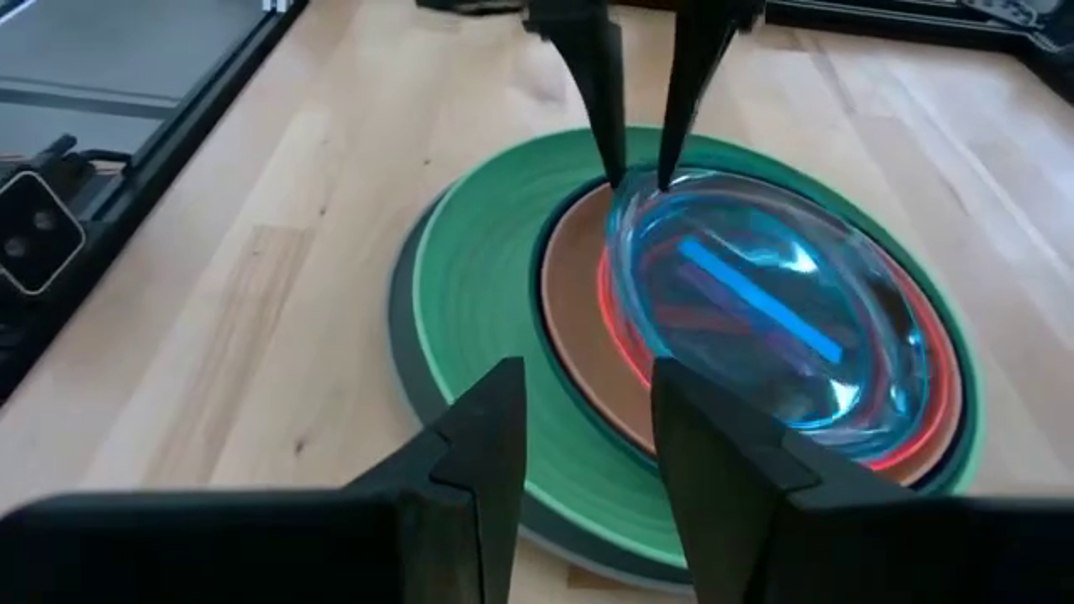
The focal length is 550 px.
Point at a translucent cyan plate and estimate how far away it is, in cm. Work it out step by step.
Position in the image: (759, 294)
Edge pixels: (607, 243), (926, 364)
Apparent size = sqrt((926 - 607)^2 + (364 - 243)^2) = 341 px
True size ≈ 14.6 cm
Distance from the camera = focal length * true size / apparent size = 550 * 14.6 / 341 = 23.5 cm
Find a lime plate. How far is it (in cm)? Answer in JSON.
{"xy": [464, 312], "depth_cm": 24.1}
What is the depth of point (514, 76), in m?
0.442
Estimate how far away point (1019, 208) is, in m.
0.389
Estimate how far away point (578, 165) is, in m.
0.309
